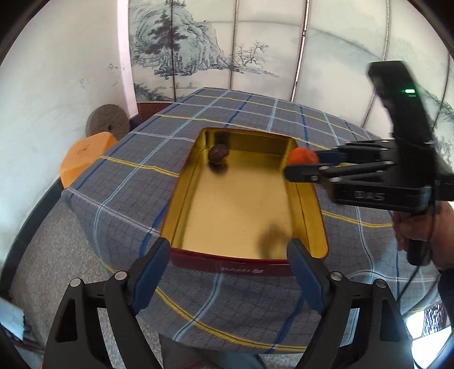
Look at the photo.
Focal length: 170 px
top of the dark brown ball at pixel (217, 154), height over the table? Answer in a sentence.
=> The top of the dark brown ball at pixel (217, 154) is 3.0 centimeters above the table.
